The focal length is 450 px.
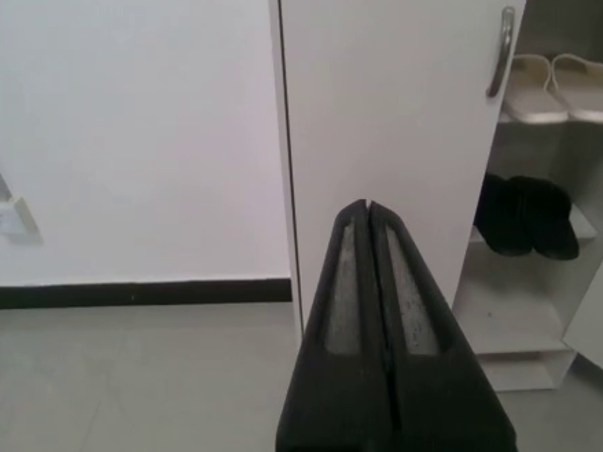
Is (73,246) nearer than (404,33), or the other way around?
(404,33)

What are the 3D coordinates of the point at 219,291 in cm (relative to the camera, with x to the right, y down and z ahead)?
(-20.2, 16.4, 113.5)

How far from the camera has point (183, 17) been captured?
30.69 inches

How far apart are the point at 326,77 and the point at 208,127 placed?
42.6 cm

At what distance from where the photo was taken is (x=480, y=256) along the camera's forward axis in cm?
103.7

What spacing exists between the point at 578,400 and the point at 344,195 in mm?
760

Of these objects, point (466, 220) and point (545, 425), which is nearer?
point (466, 220)

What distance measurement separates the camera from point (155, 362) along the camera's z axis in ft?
3.450

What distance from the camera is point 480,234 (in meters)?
0.774

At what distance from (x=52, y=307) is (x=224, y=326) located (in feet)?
1.453

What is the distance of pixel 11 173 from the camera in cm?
96.0

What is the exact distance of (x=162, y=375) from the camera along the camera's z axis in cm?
102.6

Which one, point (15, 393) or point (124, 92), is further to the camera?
point (15, 393)

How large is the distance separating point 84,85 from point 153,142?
0.149 metres

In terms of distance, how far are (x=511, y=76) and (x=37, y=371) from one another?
114.1 cm

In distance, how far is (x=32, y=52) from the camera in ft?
2.689

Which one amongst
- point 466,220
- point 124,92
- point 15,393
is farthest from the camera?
point 15,393

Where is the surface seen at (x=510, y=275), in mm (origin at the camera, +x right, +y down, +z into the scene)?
(477, 113, 999)

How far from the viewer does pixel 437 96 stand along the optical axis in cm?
53.7

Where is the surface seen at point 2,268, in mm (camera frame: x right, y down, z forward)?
(-707, 102, 1115)

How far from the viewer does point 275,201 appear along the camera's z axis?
0.975 m

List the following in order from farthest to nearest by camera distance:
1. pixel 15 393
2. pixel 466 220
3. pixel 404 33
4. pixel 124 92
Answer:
pixel 15 393
pixel 124 92
pixel 466 220
pixel 404 33
